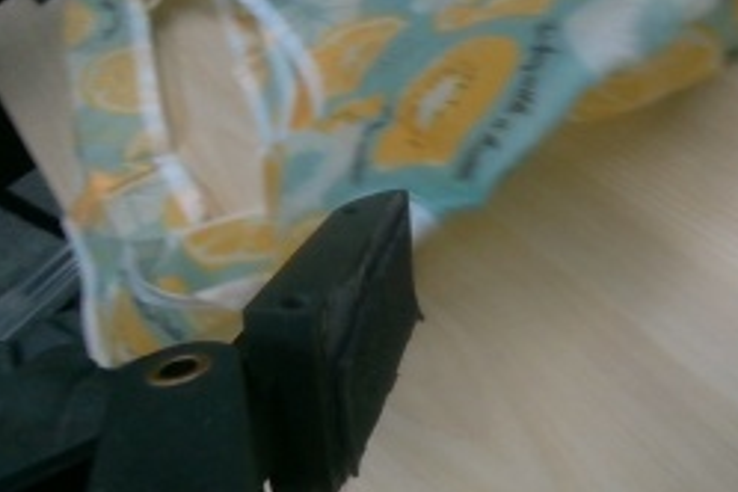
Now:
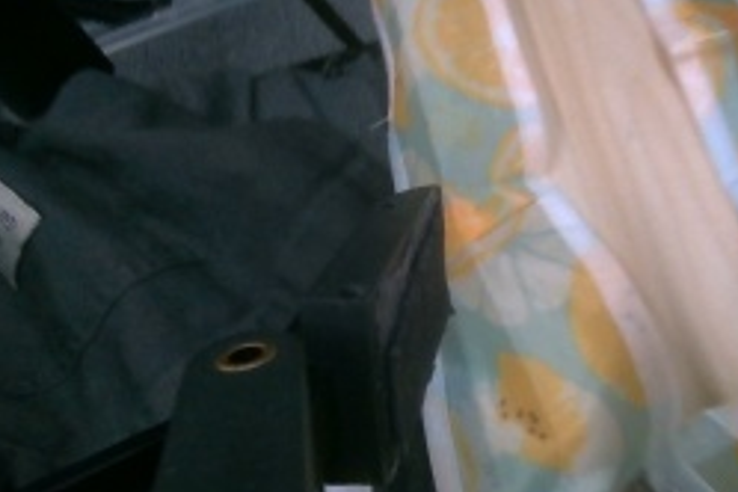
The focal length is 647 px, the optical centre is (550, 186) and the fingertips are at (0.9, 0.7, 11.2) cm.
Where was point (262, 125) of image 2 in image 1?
[23, 366]
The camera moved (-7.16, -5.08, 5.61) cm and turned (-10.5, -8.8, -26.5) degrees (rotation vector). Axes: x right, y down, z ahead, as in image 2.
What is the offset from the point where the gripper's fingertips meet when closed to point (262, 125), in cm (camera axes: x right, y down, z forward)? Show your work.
Match in image 1: (23, 366)
Lens distortion: small
Corrected for the turn = (23, 366) rotated by (10.5, 8.8, 26.5) degrees = (173, 31)
Disparity in y = 31 - 125 = -94 px
Pixels from centre = 31 - 186 = -155 px
Depth = (focal length * move down - pixels from centre * move ahead) / disparity = (647 * (-5.08) - (-155) * 5.61) / (-94) = (-3286.76 - (-869.55)) / (-94) = -2417.21 / (-94) = 25.7 cm
Right of the camera = (x - centre x) * depth / focal length = (262 - 550) * 25.7 / 647 = -11.4 cm
Down from the camera = (y - centre y) * depth / focal length = (125 - 186) * 25.7 / 647 = -2.4 cm
From the fingertips = (right, down, depth) - fingertips = (-11.4, -2.4, 25.7) - (0.9, 0.7, 11.2) = (-12.3, -3.1, 14.5) cm
If I closed now, would that point be between the fingertips? no
